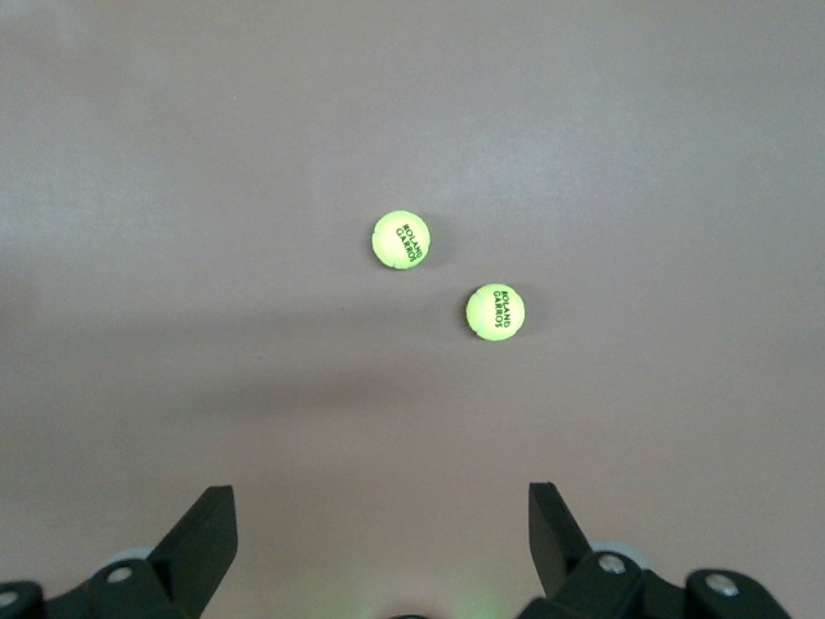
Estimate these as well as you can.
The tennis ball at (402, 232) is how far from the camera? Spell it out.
fifty-seven centimetres
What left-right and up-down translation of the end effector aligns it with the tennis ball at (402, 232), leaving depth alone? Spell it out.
zero centimetres right, ten centimetres up
